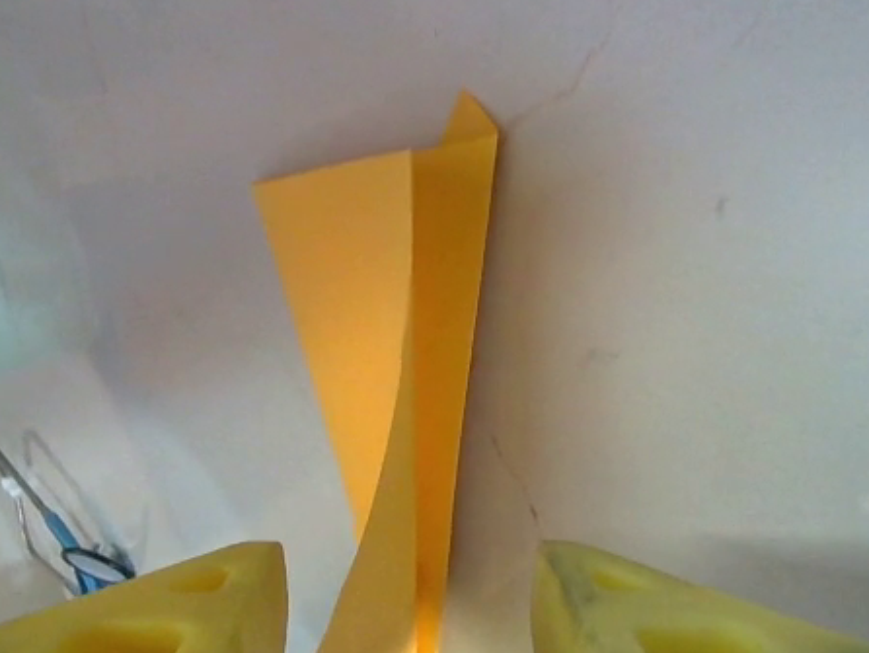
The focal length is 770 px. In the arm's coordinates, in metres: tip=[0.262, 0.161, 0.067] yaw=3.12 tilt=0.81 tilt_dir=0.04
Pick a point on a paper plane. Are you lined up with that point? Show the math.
Paper plane: at (384, 326)
Spot straight below the gripper: (655, 394)
Error right in the picture ≈ -0.065 m
Error up in the picture ≈ -0.013 m (as if seen from straight overhead; perspective puts the point's pixel above the landing spot)
Picture right, in the arm's axes = (cos(yaw), sin(yaw)) = (cos(3.12), sin(3.12)) = (-1.000, 0.022)
Picture up, in the arm's axes = (-sin(yaw), cos(yaw)) = (-0.022, -1.000)
Move = error right × picture right + error up × picture up = -0.065 × (-1.000, 0.022) + (-0.013) × (-0.022, -1.000) = (0.065, 0.012) m
New position = tip + move = (0.262, 0.161) + (0.065, 0.012) = (0.327, 0.173) m
Distance to move = √(0.065² + 0.012²) = 0.066 m
Lined up (within 0.02 m)? 0.066 ≥ 0.02, so no
